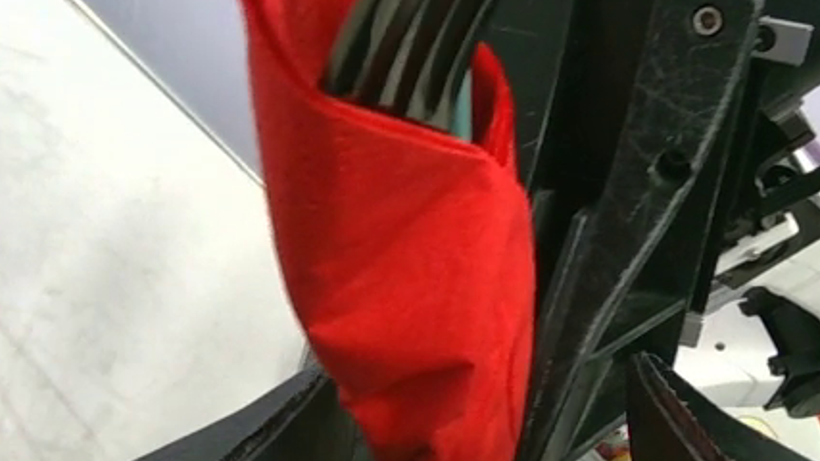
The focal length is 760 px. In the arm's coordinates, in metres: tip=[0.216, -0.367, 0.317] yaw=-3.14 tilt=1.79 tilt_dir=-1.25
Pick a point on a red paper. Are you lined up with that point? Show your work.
Red paper: at (402, 231)
Going straight down, the gripper lands at: (494, 366)
Error right in the image: about -0.046 m
Error up in the image: about -0.052 m (as if seen from straight overhead; perspective puts the point's pixel above the landing spot)
Image right, in the arm's axes = (cos(yaw), sin(yaw)) = (cos(-3.14), sin(-3.14)) = (-1.000, -0.002)
Image up, in the arm's axes = (-sin(yaw), cos(yaw)) = (0.002, -1.000)
Move = error right * image right + error up * image up = -0.046 * (-1.000, -0.002) + (-0.052) * (0.002, -1.000) = (0.046, 0.052) m
Goal = tip + move = (0.216, -0.367) + (0.046, 0.052) = (0.262, -0.315) m
Distance to move = sqrt(0.046^2 + 0.052^2) = 0.069 m
Lined up (within 0.02 m)? 0.069 >= 0.02, so no
